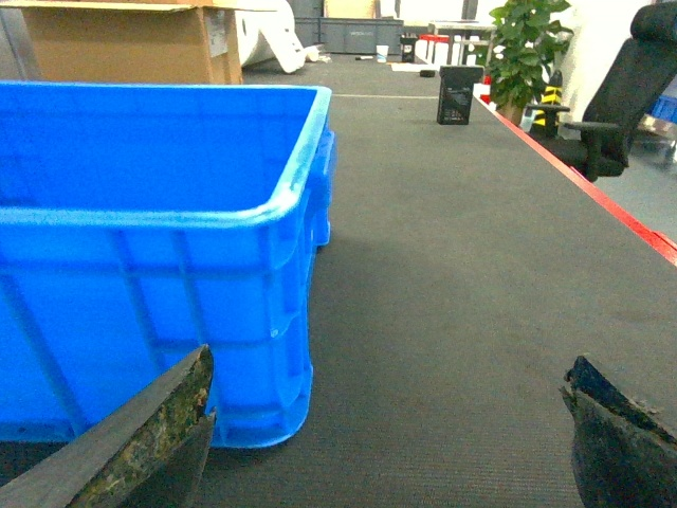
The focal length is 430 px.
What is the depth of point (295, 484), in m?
0.257
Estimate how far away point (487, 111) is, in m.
1.203
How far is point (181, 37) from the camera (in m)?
1.020
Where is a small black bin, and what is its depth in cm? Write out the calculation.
Pixel: (457, 96)
Edges: (457, 124), (461, 66)
Span in the image = √((461 − 457)² + (124 − 66)²) = 58 px
Actual span ≈ 13.2 cm
Distance = focal length × actual span ÷ span in the image = 430 × 13.2 ÷ 58 = 97.9 cm
